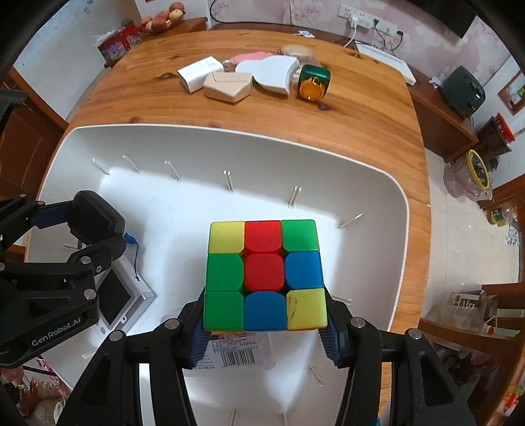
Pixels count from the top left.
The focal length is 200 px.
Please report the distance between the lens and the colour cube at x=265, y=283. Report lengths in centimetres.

8.5 cm

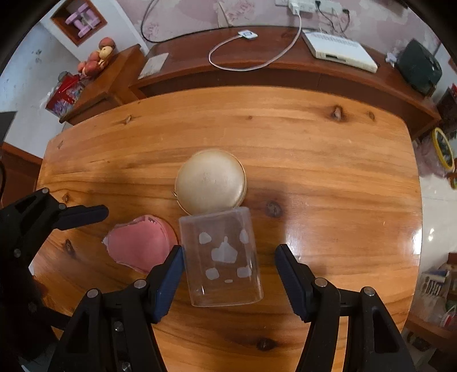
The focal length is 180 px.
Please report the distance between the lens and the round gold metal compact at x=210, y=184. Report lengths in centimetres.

11.6 cm

